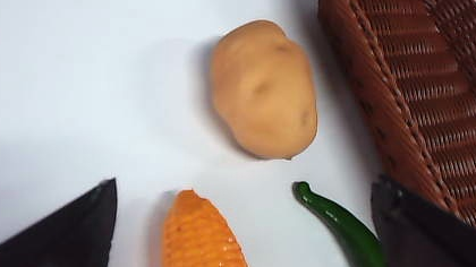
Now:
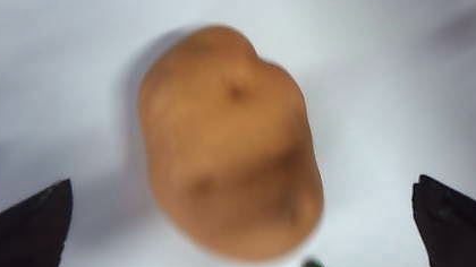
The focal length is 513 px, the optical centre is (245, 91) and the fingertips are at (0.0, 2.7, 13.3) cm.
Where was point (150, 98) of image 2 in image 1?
[227, 47]
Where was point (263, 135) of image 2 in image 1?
[294, 69]
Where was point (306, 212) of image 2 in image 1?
[311, 122]
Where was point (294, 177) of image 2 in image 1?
[307, 98]
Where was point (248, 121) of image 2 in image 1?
[286, 61]
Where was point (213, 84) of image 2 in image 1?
[267, 40]
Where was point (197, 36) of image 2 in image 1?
[256, 21]
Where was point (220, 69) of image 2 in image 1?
[271, 35]
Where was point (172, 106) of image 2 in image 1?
[244, 47]
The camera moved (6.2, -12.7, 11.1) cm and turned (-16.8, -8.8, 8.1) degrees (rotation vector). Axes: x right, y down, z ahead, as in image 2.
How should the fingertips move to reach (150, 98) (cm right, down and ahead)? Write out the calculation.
Match in image 1: (227, 47)
Lens distortion: small
Without the rotation = (227, 47) rotated by (16.8, 8.8, -8.1) degrees = (290, -116)
Disparity in y = -116 − 98 = -214 px
Pixels from centre = -116 − 91 = -207 px
Depth = (focal length × move down − pixels from centre × move ahead) ÷ disparity = (513 × (-12.7) − (-207) × 11.1) ÷ (-214) = (-6515.1 − (-2297.7)) ÷ (-214) = -4217.4 ÷ (-214) = 19.7 cm
Right of the camera = (x − centre x) × depth ÷ focal length = (150 − 245) × 19.7 ÷ 513 = -3.6 cm
Down from the camera = (y − centre y) × depth ÷ focal length = (98 − 91) × 19.7 ÷ 513 = 0.3 cm
From the fingertips = (right, down, depth) − fingertips = (-3.6, 0.3, 19.7) − (0.0, 2.7, 13.3) = (-3.6, -2.4, 6.4) cm
Is that point where the fingertips would close? no
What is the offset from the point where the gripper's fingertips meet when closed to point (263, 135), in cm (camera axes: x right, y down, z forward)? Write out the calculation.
Match in image 1: (294, 69)
Lens distortion: small
Without the rotation = (294, 69) rotated by (16.8, 8.8, -8.1) degrees = (366, -104)
Disparity in y = -104 − 135 = -239 px
Pixels from centre = -104 − 91 = -195 px
Depth = (focal length × move down − pixels from centre × move ahead) ÷ disparity = (513 × (-12.7) − (-195) × 11.1) ÷ (-239) = (-6515.1 − (-2164.5)) ÷ (-239) = -4350.6 ÷ (-239) = 18.2 cm
Right of the camera = (x − centre x) × depth ÷ focal length = (263 − 245) × 18.2 ÷ 513 = 0.6 cm
Down from the camera = (y − centre y) × depth ÷ focal length = (135 − 91) × 18.2 ÷ 513 = 1.6 cm
From the fingertips = (right, down, depth) − fingertips = (0.6, 1.6, 18.2) − (0.0, 2.7, 13.3) = (0.6, -1.1, 4.9) cm
Is that point where the fingertips would close? no
